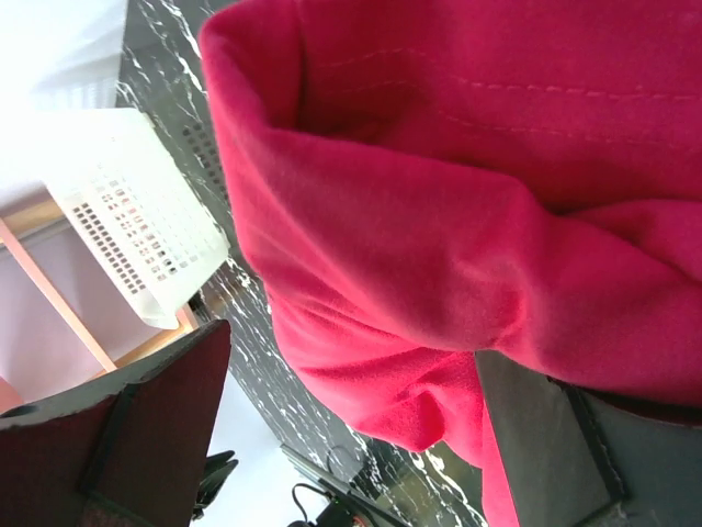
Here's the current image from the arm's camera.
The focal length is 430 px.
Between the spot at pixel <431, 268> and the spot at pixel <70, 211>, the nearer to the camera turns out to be the spot at pixel <431, 268>.
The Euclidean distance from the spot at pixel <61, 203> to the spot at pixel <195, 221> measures 13 in.
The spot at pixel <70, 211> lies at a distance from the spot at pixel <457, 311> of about 29 in.
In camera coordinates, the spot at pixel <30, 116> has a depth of 18 in.
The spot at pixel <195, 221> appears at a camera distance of 19 in.
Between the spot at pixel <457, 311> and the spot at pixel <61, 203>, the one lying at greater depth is the spot at pixel <61, 203>.
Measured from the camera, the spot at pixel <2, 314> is 33 in away.
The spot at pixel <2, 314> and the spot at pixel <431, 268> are 40 in apart.
